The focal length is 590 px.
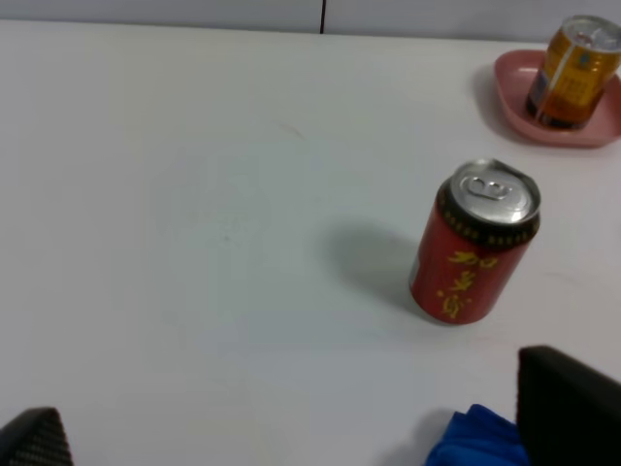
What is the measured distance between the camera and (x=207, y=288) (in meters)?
0.455

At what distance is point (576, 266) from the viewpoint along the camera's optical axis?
491 millimetres

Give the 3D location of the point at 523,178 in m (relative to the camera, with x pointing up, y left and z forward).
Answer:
(0.033, -0.138, 0.384)

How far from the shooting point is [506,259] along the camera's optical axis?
0.380m

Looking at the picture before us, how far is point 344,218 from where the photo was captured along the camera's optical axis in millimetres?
511

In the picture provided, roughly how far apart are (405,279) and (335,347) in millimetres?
86

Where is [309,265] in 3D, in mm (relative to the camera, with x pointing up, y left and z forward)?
(-29, 0, 476)

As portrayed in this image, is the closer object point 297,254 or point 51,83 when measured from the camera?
point 297,254

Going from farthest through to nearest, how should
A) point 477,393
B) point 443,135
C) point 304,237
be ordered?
point 443,135
point 304,237
point 477,393

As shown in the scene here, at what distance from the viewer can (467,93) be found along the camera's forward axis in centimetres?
64.2

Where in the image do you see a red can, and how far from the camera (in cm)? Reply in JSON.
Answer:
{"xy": [475, 248], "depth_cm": 37.4}

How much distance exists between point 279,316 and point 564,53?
36.4cm

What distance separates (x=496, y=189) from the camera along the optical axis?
0.374m

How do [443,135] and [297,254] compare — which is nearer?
[297,254]

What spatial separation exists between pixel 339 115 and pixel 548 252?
9.61 inches

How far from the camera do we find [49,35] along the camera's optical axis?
67.1cm

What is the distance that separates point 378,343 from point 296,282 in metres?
0.081

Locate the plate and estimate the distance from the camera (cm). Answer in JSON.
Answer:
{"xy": [509, 82], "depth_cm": 66.2}

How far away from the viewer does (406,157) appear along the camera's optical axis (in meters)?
0.569

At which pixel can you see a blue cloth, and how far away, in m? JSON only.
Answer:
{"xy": [475, 442], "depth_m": 0.366}
